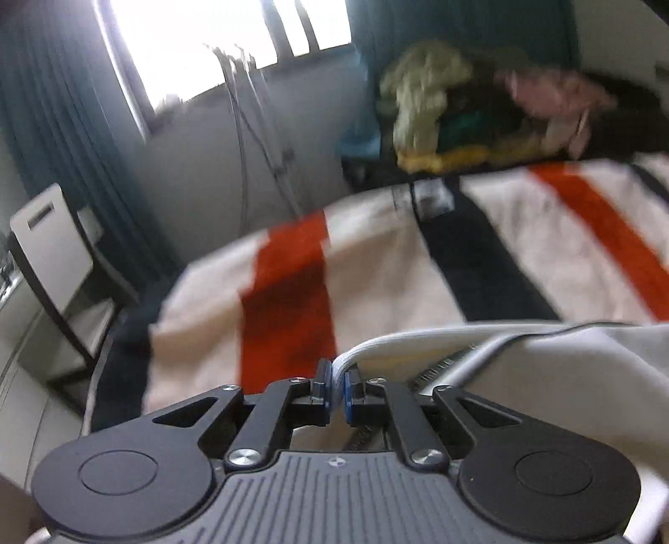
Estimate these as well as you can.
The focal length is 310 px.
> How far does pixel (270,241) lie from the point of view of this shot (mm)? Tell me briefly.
Approximately 374mm.
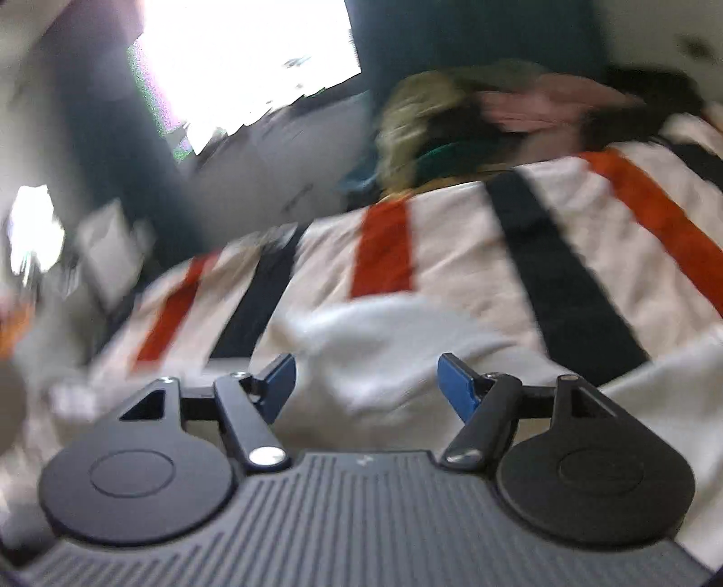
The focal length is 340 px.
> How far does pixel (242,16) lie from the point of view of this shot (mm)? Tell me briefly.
Approximately 1326mm.
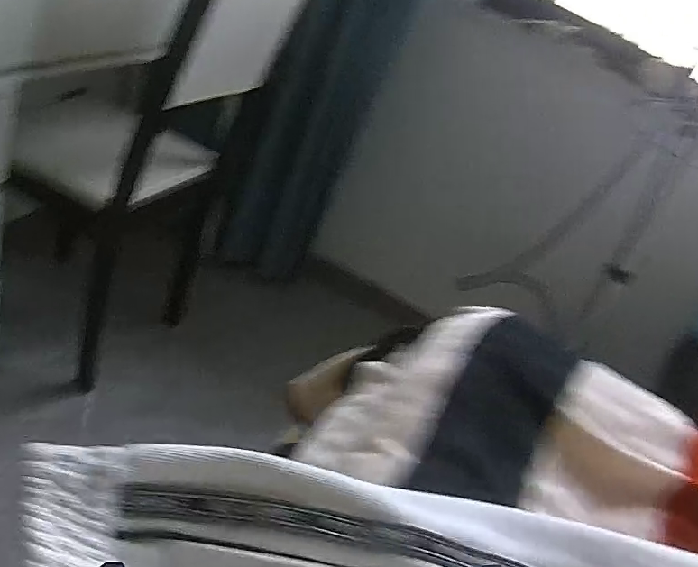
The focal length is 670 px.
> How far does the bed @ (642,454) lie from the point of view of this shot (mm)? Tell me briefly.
Approximately 504mm.
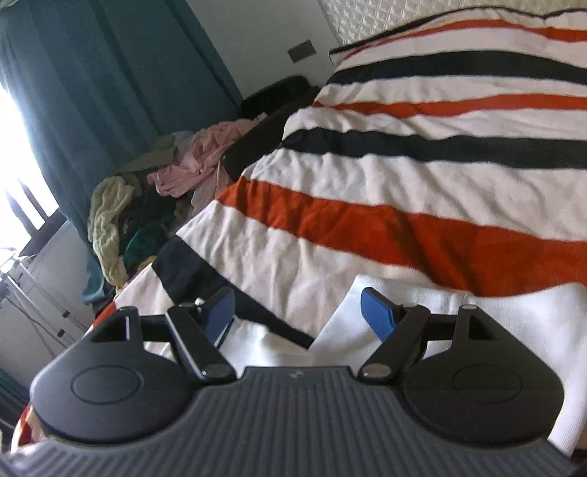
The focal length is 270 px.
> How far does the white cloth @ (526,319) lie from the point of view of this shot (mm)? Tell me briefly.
Approximately 150mm.
